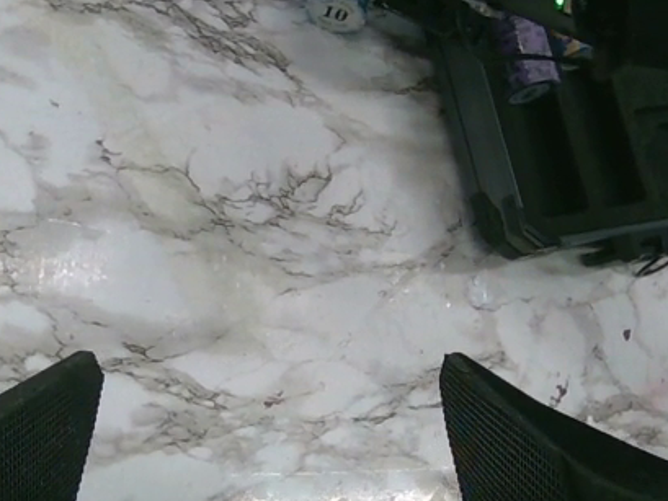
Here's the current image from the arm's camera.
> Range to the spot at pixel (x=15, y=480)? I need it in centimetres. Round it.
10 cm
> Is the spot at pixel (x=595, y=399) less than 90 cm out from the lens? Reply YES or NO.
YES
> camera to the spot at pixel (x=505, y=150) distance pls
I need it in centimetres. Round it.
41 cm
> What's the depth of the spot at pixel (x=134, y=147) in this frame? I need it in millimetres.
381 mm
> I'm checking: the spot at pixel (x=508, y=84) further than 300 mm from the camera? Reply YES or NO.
YES
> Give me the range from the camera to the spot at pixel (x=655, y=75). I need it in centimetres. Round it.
48 cm
